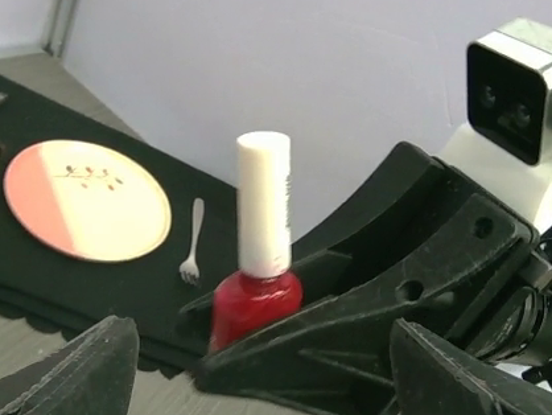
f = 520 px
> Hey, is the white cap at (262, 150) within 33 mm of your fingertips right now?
no
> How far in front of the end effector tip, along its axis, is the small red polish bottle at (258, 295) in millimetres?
23
